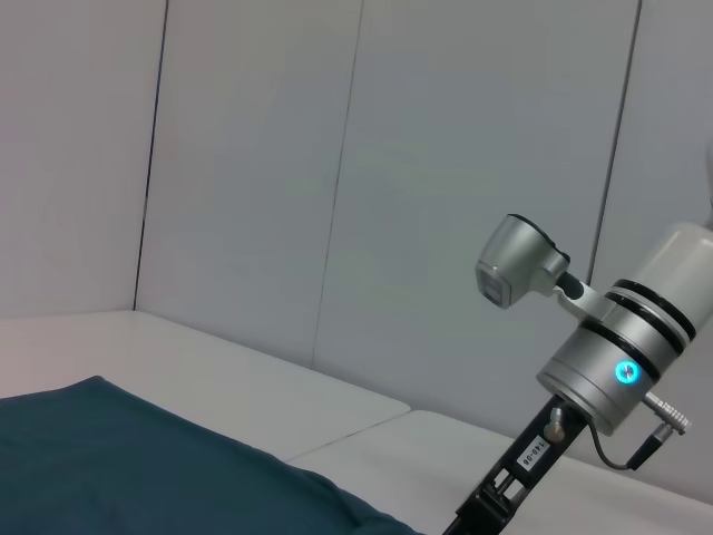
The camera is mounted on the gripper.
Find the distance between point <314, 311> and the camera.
100.2 cm
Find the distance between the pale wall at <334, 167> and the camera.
98.2 cm
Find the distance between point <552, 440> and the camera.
46.6 cm
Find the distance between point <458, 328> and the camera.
89.3 cm
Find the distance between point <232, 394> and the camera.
83.2 cm
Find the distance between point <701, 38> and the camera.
74.7 cm
